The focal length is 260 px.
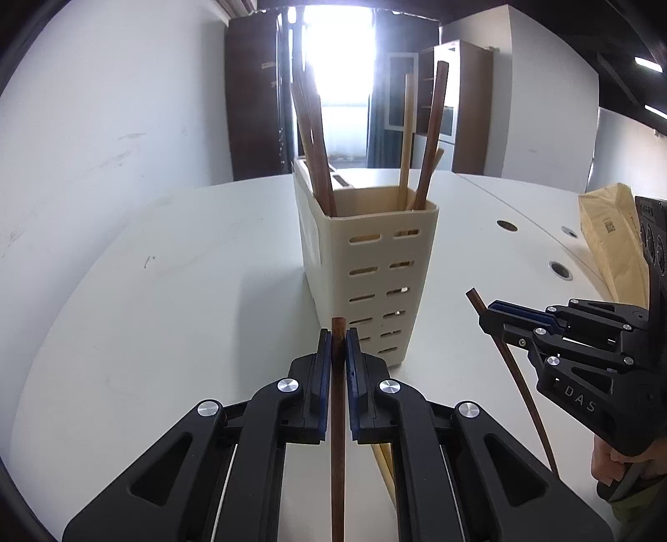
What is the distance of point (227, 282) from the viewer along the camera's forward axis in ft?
1.159

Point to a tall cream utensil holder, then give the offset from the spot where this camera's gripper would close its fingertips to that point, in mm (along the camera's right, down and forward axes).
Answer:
(371, 274), offset (22, -36, 32)

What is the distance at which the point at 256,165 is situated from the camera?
6.470ft

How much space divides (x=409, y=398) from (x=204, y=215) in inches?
24.90

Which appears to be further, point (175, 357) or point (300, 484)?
point (175, 357)

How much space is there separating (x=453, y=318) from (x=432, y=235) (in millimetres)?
179

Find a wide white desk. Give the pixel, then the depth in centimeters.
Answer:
[167,334], 27.0 centimeters

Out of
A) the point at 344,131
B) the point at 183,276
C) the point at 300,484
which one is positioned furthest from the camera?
the point at 344,131

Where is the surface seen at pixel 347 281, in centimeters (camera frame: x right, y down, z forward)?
(0.7, 0.3, 16.2)

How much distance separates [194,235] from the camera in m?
0.478

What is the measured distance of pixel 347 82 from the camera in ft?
7.884

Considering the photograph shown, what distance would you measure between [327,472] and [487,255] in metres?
0.421

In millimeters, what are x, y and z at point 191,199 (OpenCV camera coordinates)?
(-444, -235, 670)

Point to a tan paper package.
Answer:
(612,233)

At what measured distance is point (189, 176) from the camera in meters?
1.130

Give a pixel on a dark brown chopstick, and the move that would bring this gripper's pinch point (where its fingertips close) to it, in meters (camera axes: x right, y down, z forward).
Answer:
(337, 417), offset (0.001, 0.031, -0.024)

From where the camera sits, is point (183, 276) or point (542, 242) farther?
point (542, 242)

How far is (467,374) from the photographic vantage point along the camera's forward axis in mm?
230

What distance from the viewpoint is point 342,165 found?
3123mm

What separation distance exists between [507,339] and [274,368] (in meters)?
0.211

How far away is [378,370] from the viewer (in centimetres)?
9.1
